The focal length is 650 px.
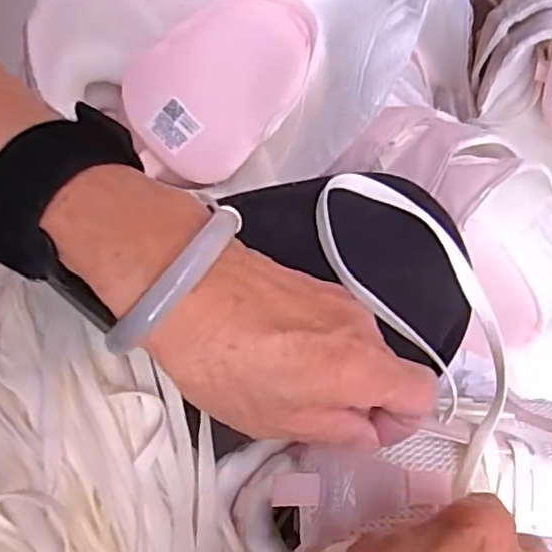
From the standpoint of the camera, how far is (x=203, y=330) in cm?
22.4

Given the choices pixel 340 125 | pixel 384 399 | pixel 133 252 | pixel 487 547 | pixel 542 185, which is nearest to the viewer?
pixel 487 547

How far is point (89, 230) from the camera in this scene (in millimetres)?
223

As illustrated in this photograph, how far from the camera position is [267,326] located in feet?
0.76

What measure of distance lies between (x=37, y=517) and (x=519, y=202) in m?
0.37

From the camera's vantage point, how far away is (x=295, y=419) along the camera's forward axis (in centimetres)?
24.2

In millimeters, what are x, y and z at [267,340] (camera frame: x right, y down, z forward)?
(-2, 23, 228)

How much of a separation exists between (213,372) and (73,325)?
113 millimetres

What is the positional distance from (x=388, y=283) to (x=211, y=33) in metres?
0.19

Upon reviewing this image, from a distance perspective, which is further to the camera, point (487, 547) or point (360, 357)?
point (360, 357)

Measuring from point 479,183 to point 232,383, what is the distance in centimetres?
25.7

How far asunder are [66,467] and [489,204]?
33.4 cm

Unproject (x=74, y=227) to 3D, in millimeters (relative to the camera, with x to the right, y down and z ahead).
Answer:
(-64, -14, 223)

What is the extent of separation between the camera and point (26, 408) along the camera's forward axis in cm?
29.4

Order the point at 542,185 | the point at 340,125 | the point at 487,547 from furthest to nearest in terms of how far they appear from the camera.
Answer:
the point at 542,185, the point at 340,125, the point at 487,547

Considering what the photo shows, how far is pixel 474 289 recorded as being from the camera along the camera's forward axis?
1.041 feet

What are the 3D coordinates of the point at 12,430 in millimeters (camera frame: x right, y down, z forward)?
(-112, 68, 292)

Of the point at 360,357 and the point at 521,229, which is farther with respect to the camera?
the point at 521,229

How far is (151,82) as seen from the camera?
0.41 metres

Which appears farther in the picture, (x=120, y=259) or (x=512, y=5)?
(x=512, y=5)

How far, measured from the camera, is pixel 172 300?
22.0cm

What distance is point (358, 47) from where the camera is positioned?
0.38 meters

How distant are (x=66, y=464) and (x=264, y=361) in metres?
0.12
